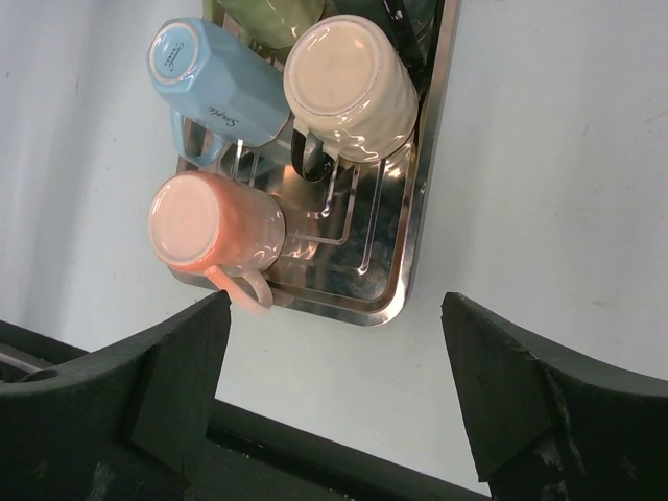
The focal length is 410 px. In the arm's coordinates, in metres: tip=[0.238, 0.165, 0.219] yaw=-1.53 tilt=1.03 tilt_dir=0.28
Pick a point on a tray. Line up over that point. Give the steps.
Tray: pixel (344, 268)
Where the gripper would land: (431, 295)
Error right in the picture ≈ -0.075 m
Error up in the picture ≈ 0.024 m
Picture right, in the arm's axes = (cos(yaw), sin(yaw)) = (cos(-1.53), sin(-1.53)) = (0.041, -0.999)
Picture up, in the arm's axes = (-sin(yaw), cos(yaw)) = (0.999, 0.041)
Move = error right × picture right + error up × picture up = -0.075 × (0.041, -0.999) + 0.024 × (0.999, 0.041) = (0.021, 0.076) m
Target = tip + move = (0.238, 0.165) + (0.021, 0.076) = (0.259, 0.241) m
Distance to move = √(0.021² + 0.076²) = 0.079 m
Lined up to begin with (within 0.02 m)? 0.079 ≥ 0.02, so no
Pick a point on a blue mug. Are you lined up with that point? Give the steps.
Blue mug: pixel (214, 82)
Where the gripper would land: (431, 295)
Error right in the picture ≈ -0.139 m
Error up in the picture ≈ 0.161 m
Picture right, in the arm's axes = (cos(yaw), sin(yaw)) = (cos(-1.53), sin(-1.53)) = (0.041, -0.999)
Picture up, in the arm's axes = (-sin(yaw), cos(yaw)) = (0.999, 0.041)
Move = error right × picture right + error up × picture up = -0.139 × (0.041, -0.999) + 0.161 × (0.999, 0.041) = (0.155, 0.145) m
Target = tip + move = (0.238, 0.165) + (0.155, 0.145) = (0.393, 0.310) m
Distance to move = √(0.155² + 0.145²) = 0.212 m
Lined up (within 0.02 m)? 0.212 ≥ 0.02, so no
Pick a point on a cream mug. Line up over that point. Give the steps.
Cream mug: pixel (351, 94)
Where the gripper would land: (431, 295)
Error right in the picture ≈ -0.033 m
Error up in the picture ≈ 0.135 m
Picture right, in the arm's axes = (cos(yaw), sin(yaw)) = (cos(-1.53), sin(-1.53)) = (0.041, -0.999)
Picture up, in the arm's axes = (-sin(yaw), cos(yaw)) = (0.999, 0.041)
Move = error right × picture right + error up × picture up = -0.033 × (0.041, -0.999) + 0.135 × (0.999, 0.041) = (0.134, 0.039) m
Target = tip + move = (0.238, 0.165) + (0.134, 0.039) = (0.372, 0.204) m
Distance to move = √(0.134² + 0.039²) = 0.140 m
Lined up to begin with (within 0.02 m)? 0.140 ≥ 0.02, so no
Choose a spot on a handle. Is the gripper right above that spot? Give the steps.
Handle: pixel (207, 157)
Where the gripper would land: (431, 295)
Error right in the picture ≈ -0.208 m
Error up in the picture ≈ 0.137 m
Picture right, in the arm's axes = (cos(yaw), sin(yaw)) = (cos(-1.53), sin(-1.53)) = (0.041, -0.999)
Picture up, in the arm's axes = (-sin(yaw), cos(yaw)) = (0.999, 0.041)
Move = error right × picture right + error up × picture up = -0.208 × (0.041, -0.999) + 0.137 × (0.999, 0.041) = (0.128, 0.213) m
Target = tip + move = (0.238, 0.165) + (0.128, 0.213) = (0.366, 0.378) m
Distance to move = √(0.128² + 0.213²) = 0.249 m
Lined up (within 0.02 m)? 0.249 ≥ 0.02, so no
